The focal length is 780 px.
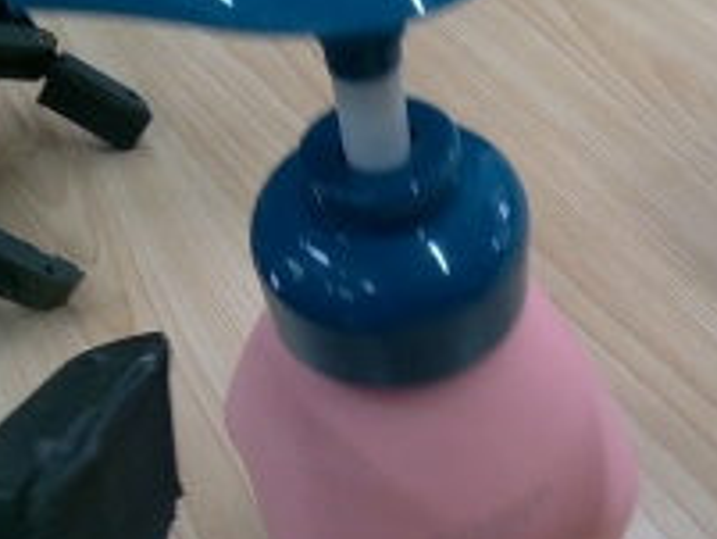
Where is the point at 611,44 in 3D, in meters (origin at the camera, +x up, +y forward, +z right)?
(0.095, 0.333, 0.108)

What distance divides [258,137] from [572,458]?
23.3cm

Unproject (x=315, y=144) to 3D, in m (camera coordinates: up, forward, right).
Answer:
(0.015, 0.096, -0.005)

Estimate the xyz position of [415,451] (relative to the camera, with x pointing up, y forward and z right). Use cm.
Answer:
(-2.6, 10.8, 0.8)

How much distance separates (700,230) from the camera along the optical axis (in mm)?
259

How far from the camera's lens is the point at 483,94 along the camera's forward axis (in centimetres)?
32.3

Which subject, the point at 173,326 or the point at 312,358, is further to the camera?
the point at 173,326

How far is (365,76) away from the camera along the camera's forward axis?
79 mm

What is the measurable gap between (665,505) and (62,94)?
0.855ft

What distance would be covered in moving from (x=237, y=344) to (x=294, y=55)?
15.8 cm

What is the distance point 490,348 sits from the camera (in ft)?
0.343

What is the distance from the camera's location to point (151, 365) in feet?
0.295

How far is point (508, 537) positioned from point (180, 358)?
0.159 metres

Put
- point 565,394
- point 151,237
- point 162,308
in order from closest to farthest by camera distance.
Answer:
point 565,394
point 162,308
point 151,237

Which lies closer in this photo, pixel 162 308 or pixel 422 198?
pixel 422 198

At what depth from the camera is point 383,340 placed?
9.6 centimetres

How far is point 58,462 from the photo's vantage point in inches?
2.74

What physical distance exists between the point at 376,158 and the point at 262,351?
0.149 ft

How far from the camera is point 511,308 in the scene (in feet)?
0.342

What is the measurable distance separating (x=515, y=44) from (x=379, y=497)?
273mm

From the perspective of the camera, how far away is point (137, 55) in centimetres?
37.4

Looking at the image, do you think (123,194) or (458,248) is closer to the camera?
(458,248)

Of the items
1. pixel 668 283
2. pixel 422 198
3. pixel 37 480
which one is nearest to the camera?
pixel 37 480
